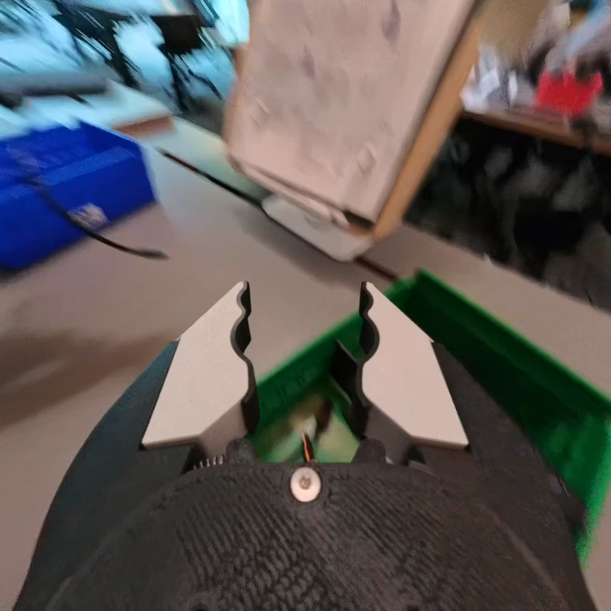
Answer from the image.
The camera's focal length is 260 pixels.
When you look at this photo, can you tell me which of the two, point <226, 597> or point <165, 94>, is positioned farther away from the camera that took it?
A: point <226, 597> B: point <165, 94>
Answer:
B
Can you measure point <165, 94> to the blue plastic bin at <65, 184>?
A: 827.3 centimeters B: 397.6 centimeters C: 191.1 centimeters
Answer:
B
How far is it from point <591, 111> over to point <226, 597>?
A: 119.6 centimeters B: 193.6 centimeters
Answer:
B
